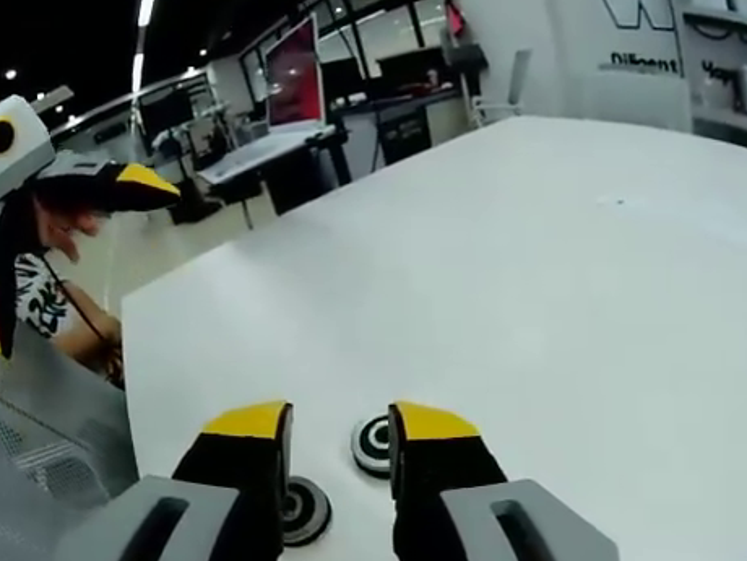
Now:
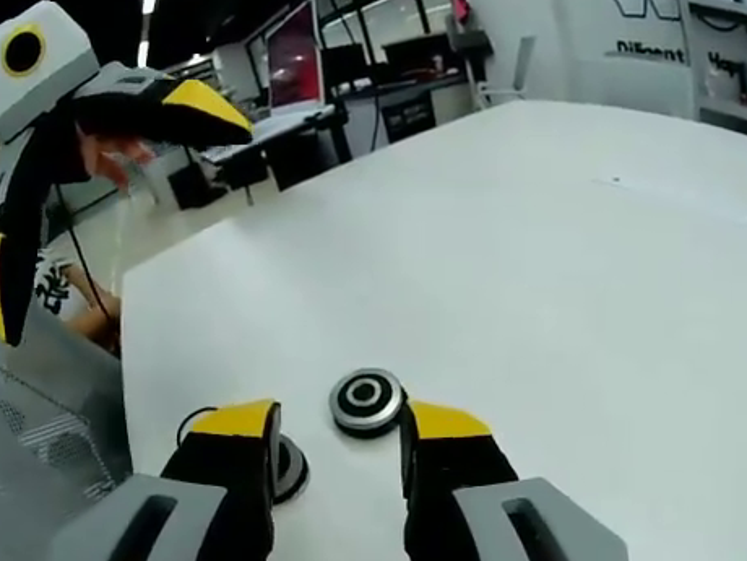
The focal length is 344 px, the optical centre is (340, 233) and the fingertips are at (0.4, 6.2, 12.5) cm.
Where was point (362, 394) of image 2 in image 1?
[384, 436]
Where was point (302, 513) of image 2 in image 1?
[327, 552]
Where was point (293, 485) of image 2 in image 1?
[318, 528]
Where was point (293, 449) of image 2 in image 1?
[316, 492]
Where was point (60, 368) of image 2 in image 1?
[58, 395]
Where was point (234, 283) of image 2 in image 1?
[237, 313]
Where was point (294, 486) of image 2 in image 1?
[319, 529]
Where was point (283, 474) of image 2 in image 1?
[308, 519]
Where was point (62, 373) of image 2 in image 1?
[59, 399]
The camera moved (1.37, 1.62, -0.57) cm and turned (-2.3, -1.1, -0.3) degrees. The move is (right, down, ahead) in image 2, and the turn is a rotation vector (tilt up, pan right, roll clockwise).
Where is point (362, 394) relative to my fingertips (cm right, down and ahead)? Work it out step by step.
In image 1: (384, 436)
Lens distortion: too large to triangulate
Depth by eye ≈ 17.7 cm
Right of the camera ≈ 1.3 cm
Down from the camera ≈ 9.0 cm
From the fingertips = (right, down, depth) − fingertips = (1.3, 9.0, 17.7) − (0.4, 6.2, 12.5) = (0.9, 2.8, 5.2) cm
Is that point where the fingertips would close? no
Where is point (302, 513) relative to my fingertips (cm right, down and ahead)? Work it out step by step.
In image 1: (327, 552)
Lens distortion: too large to triangulate
Depth by eye ≈ 13.3 cm
Right of the camera ≈ -1.9 cm
Down from the camera ≈ 14.4 cm
From the fingertips = (right, down, depth) − fingertips = (-1.9, 14.4, 13.3) − (0.4, 6.2, 12.5) = (-2.3, 8.2, 0.8) cm
Is that point where the fingertips would close? no
